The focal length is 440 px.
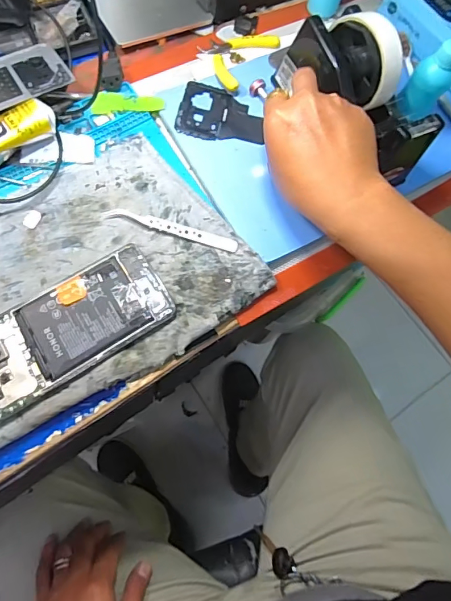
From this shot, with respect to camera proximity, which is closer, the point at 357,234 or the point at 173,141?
the point at 357,234

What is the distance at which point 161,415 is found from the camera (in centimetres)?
112.7

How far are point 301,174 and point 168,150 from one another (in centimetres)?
14.3

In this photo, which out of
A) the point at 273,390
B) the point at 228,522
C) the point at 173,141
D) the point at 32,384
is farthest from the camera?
the point at 228,522

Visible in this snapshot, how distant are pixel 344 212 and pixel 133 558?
18.64 inches

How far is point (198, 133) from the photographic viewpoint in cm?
41.7

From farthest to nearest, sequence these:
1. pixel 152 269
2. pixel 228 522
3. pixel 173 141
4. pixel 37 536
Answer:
1. pixel 228 522
2. pixel 37 536
3. pixel 173 141
4. pixel 152 269

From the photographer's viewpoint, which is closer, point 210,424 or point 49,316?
point 49,316

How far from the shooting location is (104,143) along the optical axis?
1.312 feet

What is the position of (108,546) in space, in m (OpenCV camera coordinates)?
(-0.132, 0.265, 0.528)

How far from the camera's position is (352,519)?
0.556 metres

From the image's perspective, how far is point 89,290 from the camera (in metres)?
0.356

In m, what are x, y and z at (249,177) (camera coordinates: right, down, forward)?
(0.023, -0.120, 0.418)

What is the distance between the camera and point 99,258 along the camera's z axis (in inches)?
14.62

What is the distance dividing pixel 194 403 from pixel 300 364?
0.558 metres

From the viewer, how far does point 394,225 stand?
0.322m

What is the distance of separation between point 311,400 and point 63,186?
0.417 metres

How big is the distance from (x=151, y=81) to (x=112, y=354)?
0.284 metres

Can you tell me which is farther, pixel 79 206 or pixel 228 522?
pixel 228 522

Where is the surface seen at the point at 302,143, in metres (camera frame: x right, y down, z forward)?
(0.059, -0.122, 0.333)

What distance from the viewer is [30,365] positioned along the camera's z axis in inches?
13.19

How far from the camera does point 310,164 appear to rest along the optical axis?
1.088 feet

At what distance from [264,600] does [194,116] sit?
0.511m
